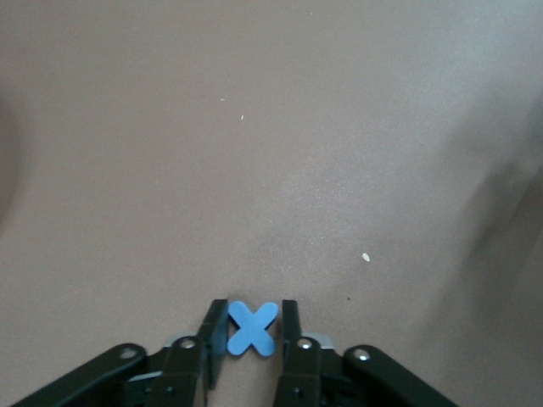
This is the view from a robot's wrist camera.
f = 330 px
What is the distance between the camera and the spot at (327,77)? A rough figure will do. 0.23 m.
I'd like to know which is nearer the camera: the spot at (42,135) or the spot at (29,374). The spot at (29,374).
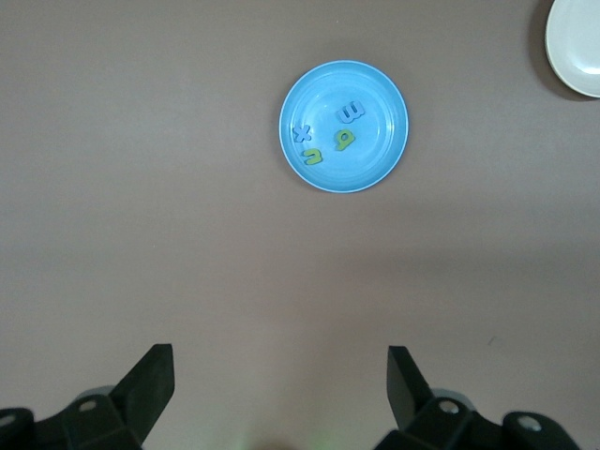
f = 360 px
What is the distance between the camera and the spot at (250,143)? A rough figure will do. 0.59 m.
